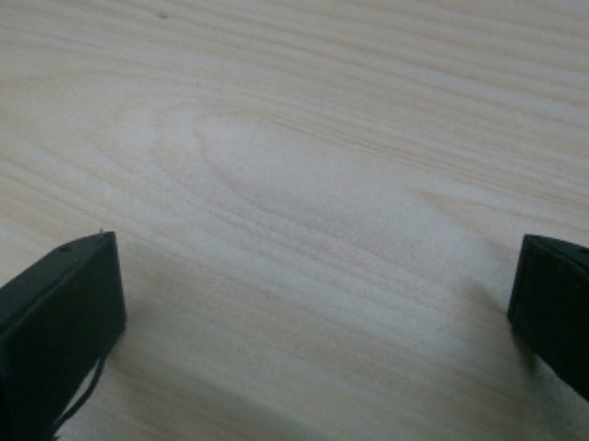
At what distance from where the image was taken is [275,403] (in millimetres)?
88

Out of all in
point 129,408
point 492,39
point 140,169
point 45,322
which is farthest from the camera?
point 492,39

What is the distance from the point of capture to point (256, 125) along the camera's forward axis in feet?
0.404

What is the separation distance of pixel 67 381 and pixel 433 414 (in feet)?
0.242

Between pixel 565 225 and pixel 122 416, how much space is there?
0.121 meters

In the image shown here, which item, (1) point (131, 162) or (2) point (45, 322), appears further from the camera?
(1) point (131, 162)

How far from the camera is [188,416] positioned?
3.39 inches

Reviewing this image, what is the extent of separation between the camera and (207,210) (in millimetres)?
109

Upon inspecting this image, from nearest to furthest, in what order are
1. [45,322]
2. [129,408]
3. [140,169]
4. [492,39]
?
[45,322] → [129,408] → [140,169] → [492,39]

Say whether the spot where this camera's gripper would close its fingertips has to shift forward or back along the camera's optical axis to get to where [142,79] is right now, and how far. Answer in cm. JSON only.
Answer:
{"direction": "forward", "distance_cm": 1.8}

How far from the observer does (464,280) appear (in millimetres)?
103

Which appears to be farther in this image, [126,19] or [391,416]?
[126,19]

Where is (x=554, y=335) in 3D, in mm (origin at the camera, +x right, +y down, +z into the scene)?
(48, 21, 75)

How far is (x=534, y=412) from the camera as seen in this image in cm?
8.9

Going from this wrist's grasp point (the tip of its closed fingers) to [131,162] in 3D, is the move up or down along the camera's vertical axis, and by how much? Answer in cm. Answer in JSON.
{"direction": "up", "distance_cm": 2.3}

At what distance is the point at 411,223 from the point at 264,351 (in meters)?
0.052

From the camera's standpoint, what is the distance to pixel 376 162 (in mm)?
118

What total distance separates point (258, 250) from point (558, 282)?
6.5cm

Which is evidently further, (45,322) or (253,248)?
(253,248)

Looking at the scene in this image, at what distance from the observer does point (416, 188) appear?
11.5 centimetres

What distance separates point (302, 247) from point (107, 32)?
10.9cm

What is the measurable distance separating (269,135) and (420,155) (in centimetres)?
4.5

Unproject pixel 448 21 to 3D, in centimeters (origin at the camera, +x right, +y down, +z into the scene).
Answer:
(5.6, -7.3, 14.8)

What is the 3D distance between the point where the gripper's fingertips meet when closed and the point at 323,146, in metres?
0.030

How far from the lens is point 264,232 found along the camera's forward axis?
10.7 cm

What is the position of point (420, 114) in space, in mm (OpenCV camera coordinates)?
(39, -33, 127)

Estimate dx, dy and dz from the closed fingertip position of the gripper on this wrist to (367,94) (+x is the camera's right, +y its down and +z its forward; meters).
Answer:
(0.019, -0.047, 0.017)
